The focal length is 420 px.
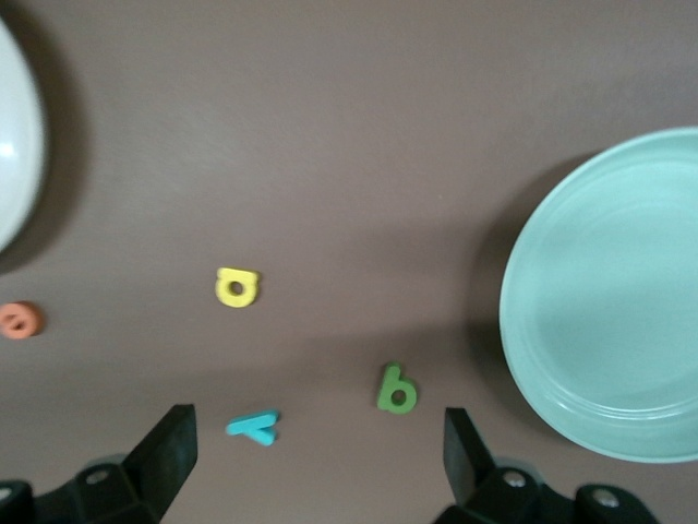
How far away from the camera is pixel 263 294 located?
0.920ft

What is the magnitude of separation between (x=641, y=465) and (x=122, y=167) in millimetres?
401

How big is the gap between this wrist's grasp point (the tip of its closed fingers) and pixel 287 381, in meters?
0.132

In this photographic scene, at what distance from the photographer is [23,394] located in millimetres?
302

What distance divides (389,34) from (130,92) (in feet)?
0.542

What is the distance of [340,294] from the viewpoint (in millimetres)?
278

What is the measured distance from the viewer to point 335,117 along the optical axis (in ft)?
0.851

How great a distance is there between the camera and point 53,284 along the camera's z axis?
287 mm

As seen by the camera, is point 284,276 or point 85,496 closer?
point 85,496

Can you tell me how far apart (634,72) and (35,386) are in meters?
0.446

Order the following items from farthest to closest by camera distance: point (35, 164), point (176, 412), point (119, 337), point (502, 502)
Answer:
point (119, 337), point (35, 164), point (176, 412), point (502, 502)

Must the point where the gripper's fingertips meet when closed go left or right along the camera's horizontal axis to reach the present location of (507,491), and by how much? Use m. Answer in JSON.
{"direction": "right", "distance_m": 0.048}

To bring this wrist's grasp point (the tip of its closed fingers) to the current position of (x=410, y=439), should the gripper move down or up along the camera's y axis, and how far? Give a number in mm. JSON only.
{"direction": "down", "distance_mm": 62}

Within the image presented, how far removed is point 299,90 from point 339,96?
0.025 meters

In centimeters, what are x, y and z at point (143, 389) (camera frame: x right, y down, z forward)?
(-14.8, 8.9, 29.7)

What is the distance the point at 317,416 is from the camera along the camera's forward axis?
29.3cm

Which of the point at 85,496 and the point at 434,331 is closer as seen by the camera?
the point at 85,496

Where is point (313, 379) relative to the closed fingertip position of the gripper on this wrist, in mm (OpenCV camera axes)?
(-15, 19, 125)

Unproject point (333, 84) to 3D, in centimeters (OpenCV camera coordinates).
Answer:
(-1.1, -10.9, 25.6)

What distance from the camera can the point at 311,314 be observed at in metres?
0.281

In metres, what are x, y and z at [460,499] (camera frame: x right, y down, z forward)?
(0.032, 0.070, 0.125)

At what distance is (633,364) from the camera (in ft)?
0.884

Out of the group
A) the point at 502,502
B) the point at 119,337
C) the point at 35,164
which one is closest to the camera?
the point at 502,502

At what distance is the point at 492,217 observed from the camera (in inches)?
10.38

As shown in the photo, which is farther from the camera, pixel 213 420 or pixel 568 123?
pixel 213 420

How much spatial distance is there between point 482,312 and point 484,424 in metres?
0.079

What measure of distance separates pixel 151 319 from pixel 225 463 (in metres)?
0.117
